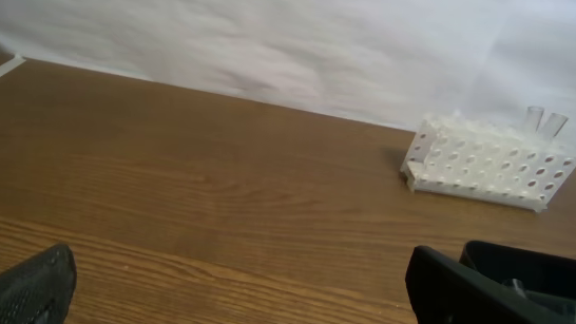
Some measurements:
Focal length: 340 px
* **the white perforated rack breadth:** 97 mm.
